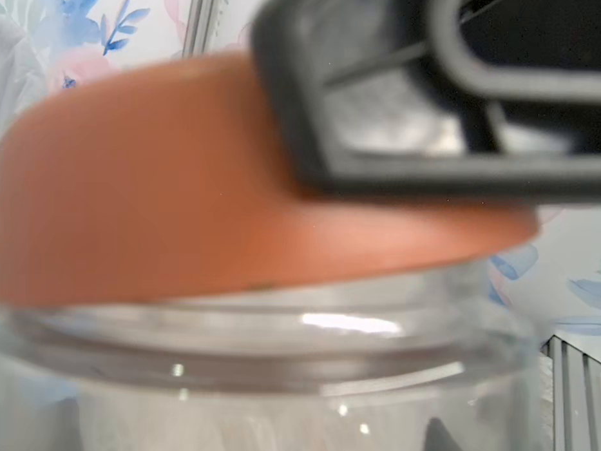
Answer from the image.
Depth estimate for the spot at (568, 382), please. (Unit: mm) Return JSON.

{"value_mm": 615}

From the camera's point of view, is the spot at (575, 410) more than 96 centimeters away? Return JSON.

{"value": false}

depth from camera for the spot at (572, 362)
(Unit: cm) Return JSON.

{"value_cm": 65.4}

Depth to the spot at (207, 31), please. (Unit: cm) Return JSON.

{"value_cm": 75.4}

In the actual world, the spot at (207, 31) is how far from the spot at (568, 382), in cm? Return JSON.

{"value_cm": 74.4}

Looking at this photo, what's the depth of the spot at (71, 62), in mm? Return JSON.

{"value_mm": 571}

